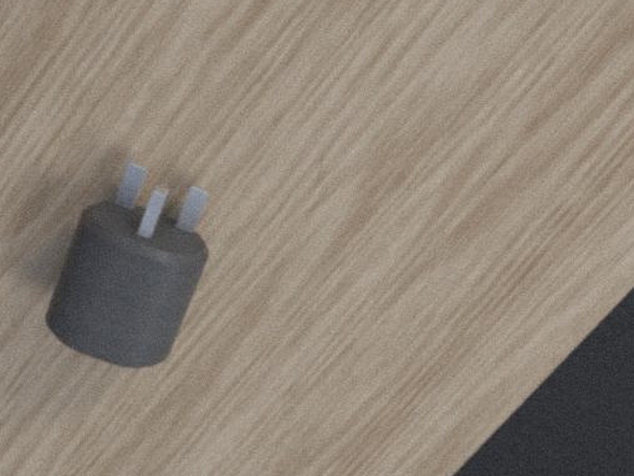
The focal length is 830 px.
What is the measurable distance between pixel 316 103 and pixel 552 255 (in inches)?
4.03

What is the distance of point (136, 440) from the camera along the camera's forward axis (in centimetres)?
32.3

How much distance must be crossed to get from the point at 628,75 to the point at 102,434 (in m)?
0.23

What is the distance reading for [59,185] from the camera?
0.952 ft

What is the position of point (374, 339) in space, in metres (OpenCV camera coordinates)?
(0.022, 0.038, 0.311)

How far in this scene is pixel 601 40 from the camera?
276 millimetres

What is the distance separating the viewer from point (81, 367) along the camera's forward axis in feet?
1.03

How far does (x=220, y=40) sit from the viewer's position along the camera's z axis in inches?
10.82

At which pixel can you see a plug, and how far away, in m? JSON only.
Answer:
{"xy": [129, 276], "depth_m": 0.261}

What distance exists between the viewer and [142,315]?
26.6cm

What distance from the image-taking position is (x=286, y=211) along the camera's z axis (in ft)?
0.96

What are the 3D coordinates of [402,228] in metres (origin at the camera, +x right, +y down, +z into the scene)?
(0.031, -0.004, 0.297)

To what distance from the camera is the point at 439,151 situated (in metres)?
0.29
